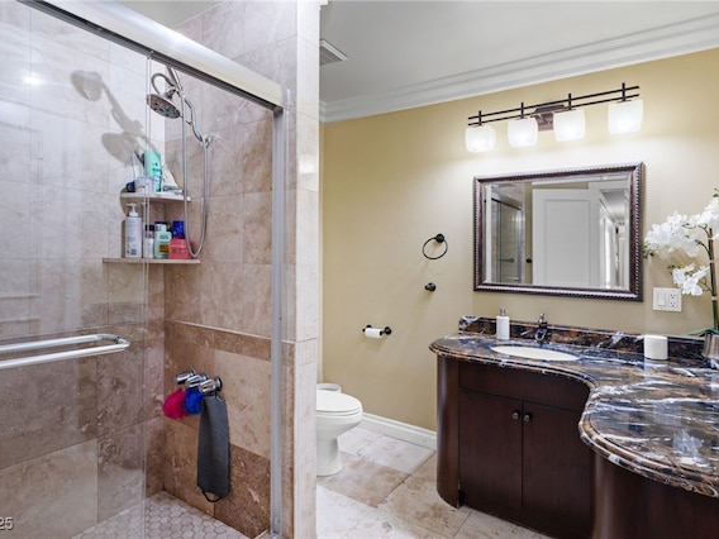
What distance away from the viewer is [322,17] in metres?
2.00

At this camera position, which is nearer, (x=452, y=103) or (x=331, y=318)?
(x=452, y=103)

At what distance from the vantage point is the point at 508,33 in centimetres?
219

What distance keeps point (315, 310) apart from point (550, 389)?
3.71 feet

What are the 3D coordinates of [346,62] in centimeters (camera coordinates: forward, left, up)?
(248, 8, 123)

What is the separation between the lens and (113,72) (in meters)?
1.64

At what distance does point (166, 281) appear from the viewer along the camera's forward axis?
6.81 feet

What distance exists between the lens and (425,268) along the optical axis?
2859 millimetres

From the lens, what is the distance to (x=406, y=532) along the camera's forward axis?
198cm

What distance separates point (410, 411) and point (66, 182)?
95.0 inches

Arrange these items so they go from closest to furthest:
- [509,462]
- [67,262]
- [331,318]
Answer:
[67,262]
[509,462]
[331,318]

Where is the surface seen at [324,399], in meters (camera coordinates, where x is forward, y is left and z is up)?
(2.48, 0.21, -0.77)

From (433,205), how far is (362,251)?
637 millimetres

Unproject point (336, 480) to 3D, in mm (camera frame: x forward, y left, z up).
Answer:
(2426, 138, -1223)

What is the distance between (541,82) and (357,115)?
1260 millimetres

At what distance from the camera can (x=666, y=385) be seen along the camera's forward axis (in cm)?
164

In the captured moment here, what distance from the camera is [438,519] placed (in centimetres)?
208

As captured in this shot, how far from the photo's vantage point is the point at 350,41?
2.24 metres

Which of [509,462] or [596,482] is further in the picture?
[509,462]

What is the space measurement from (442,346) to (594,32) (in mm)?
1786

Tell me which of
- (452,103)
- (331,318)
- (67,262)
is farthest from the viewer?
(331,318)

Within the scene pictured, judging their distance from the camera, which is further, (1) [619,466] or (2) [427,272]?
(2) [427,272]

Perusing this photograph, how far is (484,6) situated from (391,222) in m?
1.41
